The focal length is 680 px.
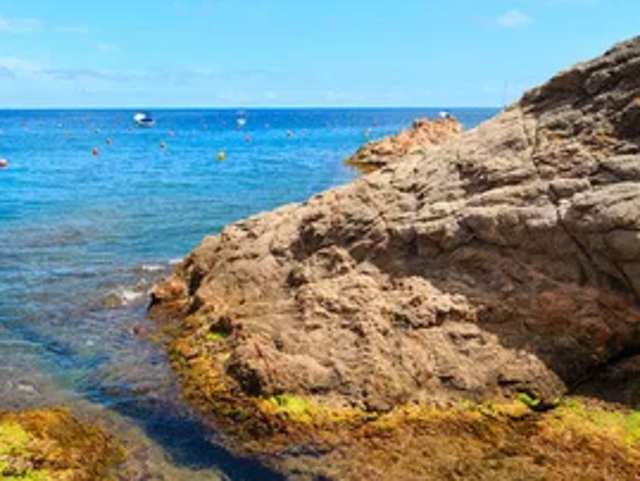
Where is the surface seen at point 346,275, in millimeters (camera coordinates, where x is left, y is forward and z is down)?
(-517, 15801, 829)

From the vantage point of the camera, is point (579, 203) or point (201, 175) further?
point (201, 175)

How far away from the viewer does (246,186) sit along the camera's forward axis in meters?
50.1

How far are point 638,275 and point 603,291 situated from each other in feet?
2.16

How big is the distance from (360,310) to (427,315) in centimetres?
133

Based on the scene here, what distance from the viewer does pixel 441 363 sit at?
13513mm

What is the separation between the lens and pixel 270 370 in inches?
525

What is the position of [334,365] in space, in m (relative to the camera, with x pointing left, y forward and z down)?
(-0.24, 13.51, 2.49)

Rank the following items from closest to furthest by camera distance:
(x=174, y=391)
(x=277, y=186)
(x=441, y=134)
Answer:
(x=174, y=391) < (x=277, y=186) < (x=441, y=134)

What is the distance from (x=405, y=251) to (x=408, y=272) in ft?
1.96

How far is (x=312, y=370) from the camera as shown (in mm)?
13346

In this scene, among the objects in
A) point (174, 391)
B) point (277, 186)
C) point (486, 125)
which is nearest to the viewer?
point (174, 391)

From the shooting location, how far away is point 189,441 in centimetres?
1164

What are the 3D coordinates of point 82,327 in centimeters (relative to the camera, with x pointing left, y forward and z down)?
(651, 1773, 235)

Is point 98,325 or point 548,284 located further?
point 98,325

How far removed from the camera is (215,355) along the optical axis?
15.1 meters

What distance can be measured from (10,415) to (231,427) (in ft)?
13.4

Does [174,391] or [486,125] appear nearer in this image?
[174,391]

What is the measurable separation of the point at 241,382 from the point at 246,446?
7.07ft

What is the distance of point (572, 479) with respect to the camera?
10.8 m

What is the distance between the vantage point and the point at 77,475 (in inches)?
385

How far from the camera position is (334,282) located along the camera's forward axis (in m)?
15.6

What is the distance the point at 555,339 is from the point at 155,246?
18.9 metres
